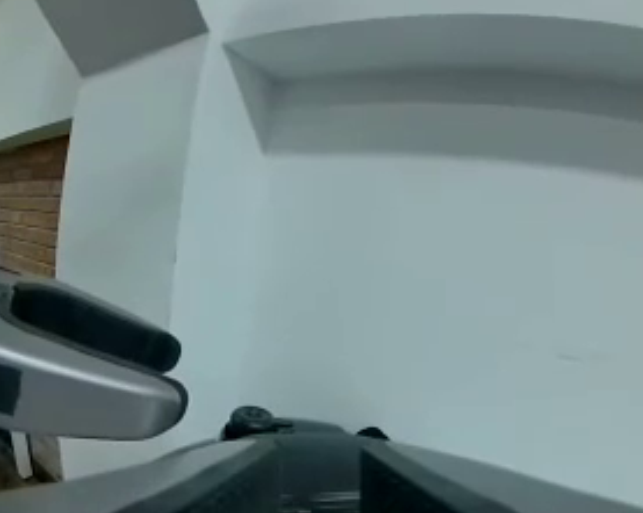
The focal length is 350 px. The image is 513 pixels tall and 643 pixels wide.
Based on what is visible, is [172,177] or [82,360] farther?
[172,177]

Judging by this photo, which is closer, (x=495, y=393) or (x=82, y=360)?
(x=82, y=360)

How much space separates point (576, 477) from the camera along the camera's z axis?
1.418 feet

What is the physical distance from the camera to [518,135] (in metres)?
0.497

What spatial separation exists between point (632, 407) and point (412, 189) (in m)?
0.506

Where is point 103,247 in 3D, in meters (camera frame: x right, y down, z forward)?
(-0.404, -0.020, 0.591)

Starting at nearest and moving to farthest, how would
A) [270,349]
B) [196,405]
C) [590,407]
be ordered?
[590,407], [196,405], [270,349]

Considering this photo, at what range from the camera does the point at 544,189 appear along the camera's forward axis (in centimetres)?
48.2

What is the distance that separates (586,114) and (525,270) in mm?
269

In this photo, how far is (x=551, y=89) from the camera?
18.63 inches

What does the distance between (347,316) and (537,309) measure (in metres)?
0.311

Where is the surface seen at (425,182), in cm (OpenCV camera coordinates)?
(17.0, -12.3, 55.5)

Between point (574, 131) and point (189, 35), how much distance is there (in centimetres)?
64.0

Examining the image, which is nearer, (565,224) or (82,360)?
(82,360)

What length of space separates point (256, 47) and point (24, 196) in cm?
120.0

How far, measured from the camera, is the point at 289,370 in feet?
2.099

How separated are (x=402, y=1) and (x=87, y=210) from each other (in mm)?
657

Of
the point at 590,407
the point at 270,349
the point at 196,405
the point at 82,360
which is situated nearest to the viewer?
the point at 82,360

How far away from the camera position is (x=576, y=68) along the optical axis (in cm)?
42.9

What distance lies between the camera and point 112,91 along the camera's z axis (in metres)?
0.603

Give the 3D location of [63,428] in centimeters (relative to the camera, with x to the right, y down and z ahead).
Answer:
(-9.4, 6.1, 10.2)

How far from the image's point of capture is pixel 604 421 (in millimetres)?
425

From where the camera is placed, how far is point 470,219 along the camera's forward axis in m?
0.527
